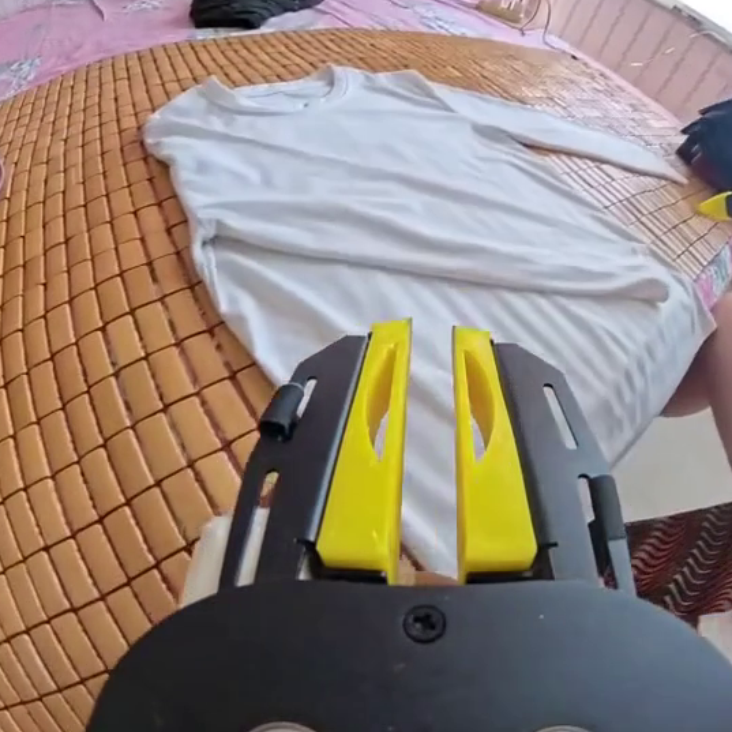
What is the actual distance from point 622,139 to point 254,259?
69.8cm

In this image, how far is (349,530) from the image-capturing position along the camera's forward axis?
0.069 m

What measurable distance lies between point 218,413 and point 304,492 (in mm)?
160

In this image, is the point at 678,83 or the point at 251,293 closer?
the point at 251,293

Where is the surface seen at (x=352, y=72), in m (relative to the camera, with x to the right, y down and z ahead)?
(-0.036, -0.402, 0.441)

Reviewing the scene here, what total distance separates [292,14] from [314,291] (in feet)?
2.506

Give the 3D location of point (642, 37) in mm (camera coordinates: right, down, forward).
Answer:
(1117, -1391, 949)

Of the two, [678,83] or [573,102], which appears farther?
[678,83]

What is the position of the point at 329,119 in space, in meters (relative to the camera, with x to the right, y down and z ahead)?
(-0.051, -0.272, 0.378)

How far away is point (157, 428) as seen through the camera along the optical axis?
20.7 centimetres

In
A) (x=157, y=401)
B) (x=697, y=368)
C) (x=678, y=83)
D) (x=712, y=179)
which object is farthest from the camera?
(x=678, y=83)

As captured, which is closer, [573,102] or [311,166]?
[311,166]

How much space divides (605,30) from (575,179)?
1588 mm

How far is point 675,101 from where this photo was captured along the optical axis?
989 millimetres

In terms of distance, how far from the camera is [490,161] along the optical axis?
0.387m

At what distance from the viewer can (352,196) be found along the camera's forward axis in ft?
1.020

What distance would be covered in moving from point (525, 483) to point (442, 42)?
2.904 ft

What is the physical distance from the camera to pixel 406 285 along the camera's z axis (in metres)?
0.276

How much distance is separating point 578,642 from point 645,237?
0.498 m

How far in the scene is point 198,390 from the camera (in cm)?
22.2

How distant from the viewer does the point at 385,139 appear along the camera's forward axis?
1.232 ft

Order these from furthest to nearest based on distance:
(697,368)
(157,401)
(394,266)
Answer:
(697,368) > (394,266) > (157,401)

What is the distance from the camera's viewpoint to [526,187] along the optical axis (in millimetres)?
371
